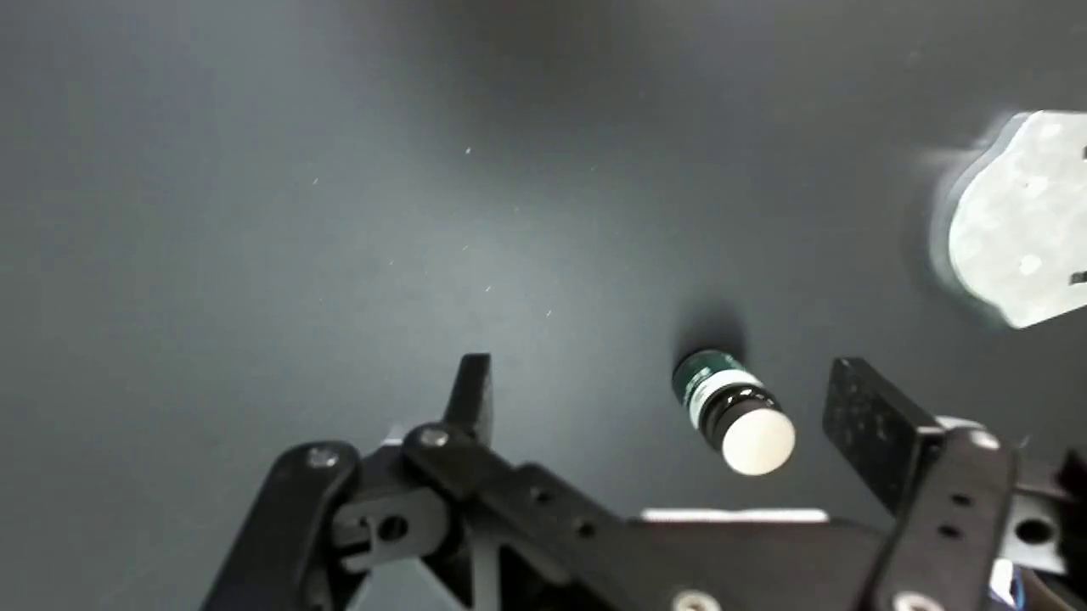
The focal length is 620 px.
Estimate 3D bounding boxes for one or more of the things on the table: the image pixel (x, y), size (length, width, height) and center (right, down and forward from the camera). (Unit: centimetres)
1. small dark green bottle: [731, 408], [5.9, 5.9, 12.6], [14.6, 7.9, 51.1] cm

